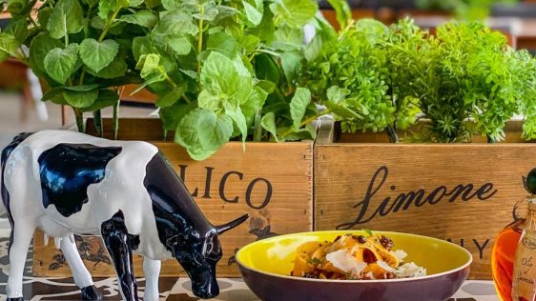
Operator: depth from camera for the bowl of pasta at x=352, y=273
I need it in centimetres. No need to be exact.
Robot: Roughly 144 cm from the viewpoint.
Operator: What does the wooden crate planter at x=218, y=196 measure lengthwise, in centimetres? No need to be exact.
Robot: It's 31 cm long.
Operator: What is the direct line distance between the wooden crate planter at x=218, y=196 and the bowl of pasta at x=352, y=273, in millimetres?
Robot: Just about 241 mm.
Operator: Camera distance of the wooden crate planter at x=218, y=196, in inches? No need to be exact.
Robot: It's about 64 in away.
